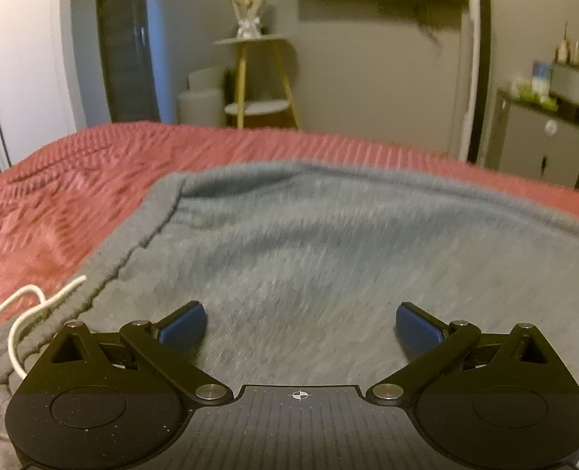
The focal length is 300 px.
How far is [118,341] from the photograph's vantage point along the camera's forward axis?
0.08 meters

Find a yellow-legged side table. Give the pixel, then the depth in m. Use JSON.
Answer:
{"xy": [257, 84], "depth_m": 1.937}

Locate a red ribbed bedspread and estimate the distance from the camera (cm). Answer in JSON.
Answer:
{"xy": [77, 191], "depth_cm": 34.5}

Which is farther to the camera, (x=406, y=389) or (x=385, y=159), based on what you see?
(x=385, y=159)

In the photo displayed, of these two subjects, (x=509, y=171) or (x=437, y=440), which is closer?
(x=437, y=440)

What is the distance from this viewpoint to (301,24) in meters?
1.63

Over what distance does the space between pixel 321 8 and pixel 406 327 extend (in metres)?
2.03

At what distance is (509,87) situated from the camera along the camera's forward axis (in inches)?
44.48

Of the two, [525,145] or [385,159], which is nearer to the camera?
[385,159]

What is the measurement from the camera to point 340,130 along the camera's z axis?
1893 mm

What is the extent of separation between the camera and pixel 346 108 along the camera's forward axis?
1.80 metres

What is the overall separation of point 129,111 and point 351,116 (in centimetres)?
209.3

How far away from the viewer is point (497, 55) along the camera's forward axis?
3.575 feet

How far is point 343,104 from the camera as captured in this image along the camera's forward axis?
179.1 cm

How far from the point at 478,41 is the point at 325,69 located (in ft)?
3.27

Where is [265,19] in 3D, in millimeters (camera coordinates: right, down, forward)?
(-182, -1505, 1706)

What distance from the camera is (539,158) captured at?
0.99 m

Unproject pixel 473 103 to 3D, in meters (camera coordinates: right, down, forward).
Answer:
(0.925, -0.667, 1.203)

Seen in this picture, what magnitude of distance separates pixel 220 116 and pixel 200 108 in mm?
157
